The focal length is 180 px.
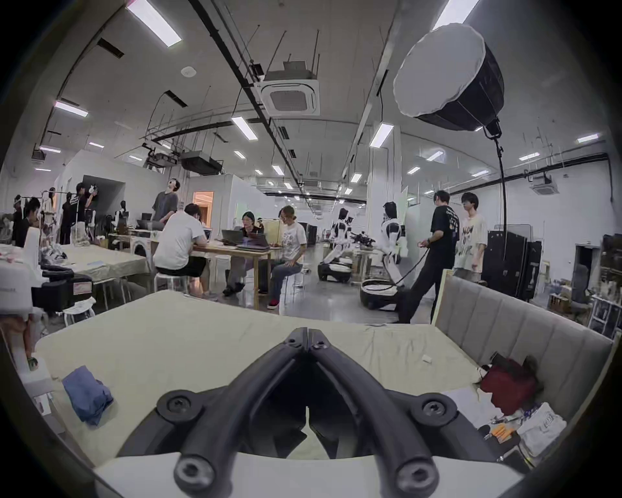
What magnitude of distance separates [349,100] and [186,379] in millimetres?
6080

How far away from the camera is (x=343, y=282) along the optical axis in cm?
373.2

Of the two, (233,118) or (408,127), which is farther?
(408,127)

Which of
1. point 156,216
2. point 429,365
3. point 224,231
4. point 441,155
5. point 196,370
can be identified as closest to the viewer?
point 196,370

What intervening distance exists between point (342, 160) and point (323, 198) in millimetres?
1963

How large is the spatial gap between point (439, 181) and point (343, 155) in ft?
14.971

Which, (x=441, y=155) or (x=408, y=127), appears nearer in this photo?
(x=408, y=127)

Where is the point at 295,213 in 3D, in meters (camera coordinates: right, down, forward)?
(-0.215, -0.484, 2.464)

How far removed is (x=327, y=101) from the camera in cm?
427.5

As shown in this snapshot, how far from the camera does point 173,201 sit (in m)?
2.570

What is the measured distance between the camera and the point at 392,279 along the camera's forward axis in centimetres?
247.0

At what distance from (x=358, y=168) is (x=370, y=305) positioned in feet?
21.449

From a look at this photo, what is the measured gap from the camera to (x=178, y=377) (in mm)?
426

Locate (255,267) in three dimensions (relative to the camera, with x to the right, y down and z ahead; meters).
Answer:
(-0.601, 0.198, 1.914)

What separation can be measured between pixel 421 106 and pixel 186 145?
810.2cm

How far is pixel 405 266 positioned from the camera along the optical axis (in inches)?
125.82

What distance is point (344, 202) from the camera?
7.942m

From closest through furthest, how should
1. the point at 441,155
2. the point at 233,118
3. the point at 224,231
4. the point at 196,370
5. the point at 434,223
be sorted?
the point at 196,370
the point at 434,223
the point at 224,231
the point at 233,118
the point at 441,155

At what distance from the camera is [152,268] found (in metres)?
1.657

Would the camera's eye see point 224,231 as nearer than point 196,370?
No

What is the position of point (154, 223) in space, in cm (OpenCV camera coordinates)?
(-227.8, -37.3, 202.8)

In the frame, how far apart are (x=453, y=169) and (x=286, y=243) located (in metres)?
7.902

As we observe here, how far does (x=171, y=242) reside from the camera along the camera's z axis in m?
1.516
